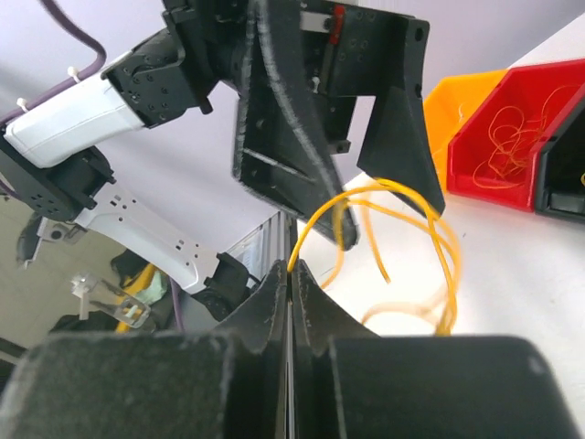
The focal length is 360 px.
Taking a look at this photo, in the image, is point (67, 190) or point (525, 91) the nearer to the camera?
point (67, 190)

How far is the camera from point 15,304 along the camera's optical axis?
2.541 metres

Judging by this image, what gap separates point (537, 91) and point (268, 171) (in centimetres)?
43.1

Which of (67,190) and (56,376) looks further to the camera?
(67,190)

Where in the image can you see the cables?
(366, 190)

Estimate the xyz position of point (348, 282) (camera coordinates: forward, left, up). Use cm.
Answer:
(54.9, -8.5, -8.9)

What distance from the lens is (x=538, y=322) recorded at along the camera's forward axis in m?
0.333

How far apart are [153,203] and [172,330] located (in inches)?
12.11

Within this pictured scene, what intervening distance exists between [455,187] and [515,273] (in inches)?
5.43

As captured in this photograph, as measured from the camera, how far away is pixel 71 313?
2.812 meters

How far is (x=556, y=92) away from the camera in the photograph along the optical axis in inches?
17.11

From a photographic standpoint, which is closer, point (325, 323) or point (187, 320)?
point (325, 323)

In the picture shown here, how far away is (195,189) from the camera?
0.833 meters

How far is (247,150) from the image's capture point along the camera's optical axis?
0.655 feet

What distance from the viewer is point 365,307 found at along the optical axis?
1.622 ft

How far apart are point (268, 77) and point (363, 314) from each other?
380 mm

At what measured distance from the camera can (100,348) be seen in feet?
0.108

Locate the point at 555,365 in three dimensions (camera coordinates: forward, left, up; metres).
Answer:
(0.303, -0.225, -0.121)
